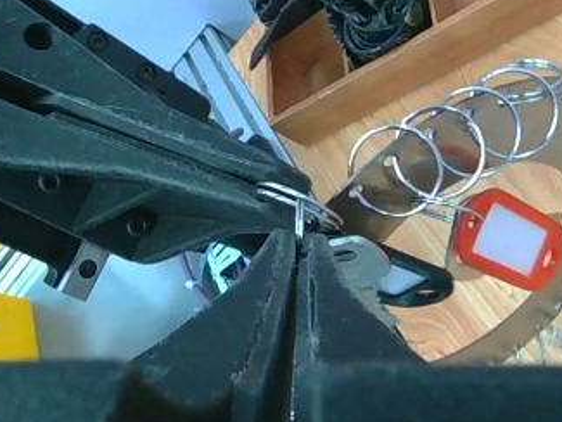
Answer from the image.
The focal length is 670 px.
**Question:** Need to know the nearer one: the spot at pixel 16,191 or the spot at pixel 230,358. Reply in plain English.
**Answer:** The spot at pixel 230,358 is closer.

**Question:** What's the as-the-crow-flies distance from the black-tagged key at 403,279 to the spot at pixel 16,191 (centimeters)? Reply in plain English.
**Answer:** Approximately 11.1 centimeters.

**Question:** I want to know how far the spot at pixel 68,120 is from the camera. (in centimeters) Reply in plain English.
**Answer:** 17.0 centimeters from the camera.

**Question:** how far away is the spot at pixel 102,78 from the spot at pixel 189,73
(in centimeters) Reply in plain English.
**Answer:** About 64.8 centimeters apart.

